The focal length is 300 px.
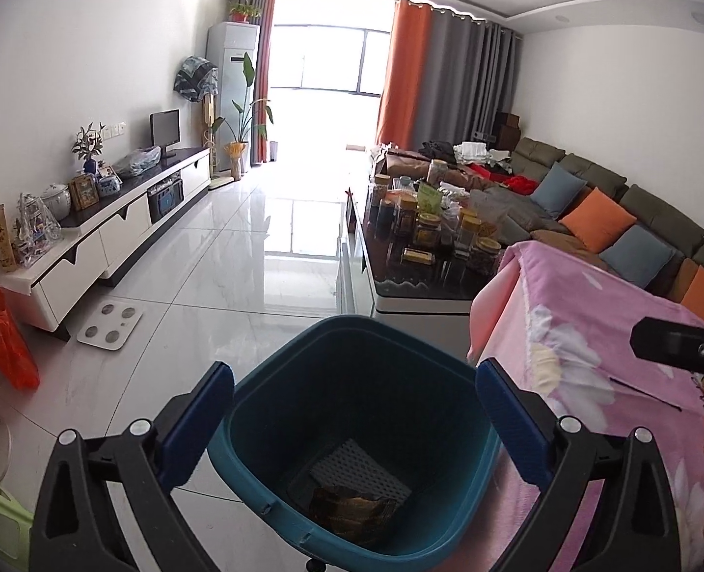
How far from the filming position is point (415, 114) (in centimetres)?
309.9

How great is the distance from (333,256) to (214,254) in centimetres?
70.7

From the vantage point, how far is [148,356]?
0.94 m

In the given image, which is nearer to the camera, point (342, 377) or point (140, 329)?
point (342, 377)

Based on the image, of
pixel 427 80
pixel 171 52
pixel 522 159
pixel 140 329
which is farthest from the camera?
pixel 427 80

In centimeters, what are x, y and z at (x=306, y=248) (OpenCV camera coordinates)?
(-27.5, -22.6, 181.0)

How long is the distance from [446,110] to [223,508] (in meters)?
3.95

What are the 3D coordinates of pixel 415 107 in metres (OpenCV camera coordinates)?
(0.735, -2.070, 3.020)

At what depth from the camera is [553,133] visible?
2.27 meters

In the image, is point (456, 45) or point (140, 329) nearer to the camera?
point (140, 329)

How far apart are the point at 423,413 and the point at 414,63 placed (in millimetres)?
3664

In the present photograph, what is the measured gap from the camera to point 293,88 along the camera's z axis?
3788 millimetres

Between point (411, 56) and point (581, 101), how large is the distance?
1930 millimetres

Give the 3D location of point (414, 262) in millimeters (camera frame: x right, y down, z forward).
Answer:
(197, -72, 937)

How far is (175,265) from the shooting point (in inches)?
57.69

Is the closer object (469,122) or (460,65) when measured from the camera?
(460,65)

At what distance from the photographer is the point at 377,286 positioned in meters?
0.81

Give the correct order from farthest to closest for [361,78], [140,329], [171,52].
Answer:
[361,78] → [171,52] → [140,329]

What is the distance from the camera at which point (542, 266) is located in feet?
1.03

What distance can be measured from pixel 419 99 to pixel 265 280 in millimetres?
2902

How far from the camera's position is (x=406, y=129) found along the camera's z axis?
10.420 ft

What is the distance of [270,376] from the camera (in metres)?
0.23

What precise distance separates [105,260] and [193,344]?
2.355 ft
